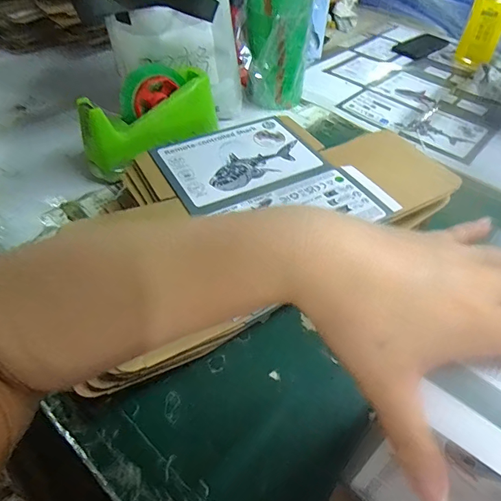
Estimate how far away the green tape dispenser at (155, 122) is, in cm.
59.0
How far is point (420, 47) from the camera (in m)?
1.032
